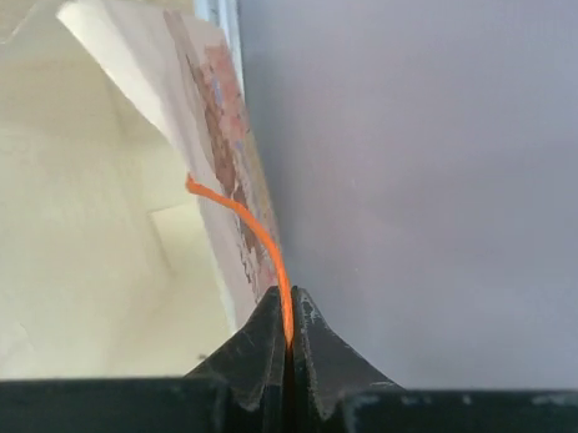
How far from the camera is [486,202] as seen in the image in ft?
0.809

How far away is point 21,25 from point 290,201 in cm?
26.8

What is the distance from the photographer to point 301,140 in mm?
421

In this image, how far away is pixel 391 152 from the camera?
1.022 ft

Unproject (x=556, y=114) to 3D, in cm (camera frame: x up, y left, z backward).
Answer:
(4.3, -11.3, -20.6)

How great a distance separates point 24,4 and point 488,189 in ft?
1.292

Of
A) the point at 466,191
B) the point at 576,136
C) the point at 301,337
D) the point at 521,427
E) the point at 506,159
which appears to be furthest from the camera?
the point at 466,191

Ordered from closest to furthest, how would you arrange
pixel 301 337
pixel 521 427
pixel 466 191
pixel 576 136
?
1. pixel 521 427
2. pixel 301 337
3. pixel 576 136
4. pixel 466 191

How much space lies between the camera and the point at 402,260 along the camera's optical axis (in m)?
0.317

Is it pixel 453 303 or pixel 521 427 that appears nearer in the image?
pixel 521 427

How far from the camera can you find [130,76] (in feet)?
0.473

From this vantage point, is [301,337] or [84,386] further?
[301,337]

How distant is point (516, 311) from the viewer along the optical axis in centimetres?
23.8

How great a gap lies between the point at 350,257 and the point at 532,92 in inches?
7.53

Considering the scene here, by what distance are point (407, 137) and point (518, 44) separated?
88 mm

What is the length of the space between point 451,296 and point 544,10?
15.1 cm

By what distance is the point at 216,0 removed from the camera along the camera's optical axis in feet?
1.597

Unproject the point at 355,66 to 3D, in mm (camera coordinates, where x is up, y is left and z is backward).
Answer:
(101, -45, -334)

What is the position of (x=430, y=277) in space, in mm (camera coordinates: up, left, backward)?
(-37, -85, -294)

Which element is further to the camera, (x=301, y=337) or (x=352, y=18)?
(x=352, y=18)

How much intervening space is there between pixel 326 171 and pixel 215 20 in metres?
0.207

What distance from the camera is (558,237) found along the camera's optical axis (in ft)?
0.694

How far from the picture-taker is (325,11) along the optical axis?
0.361 meters
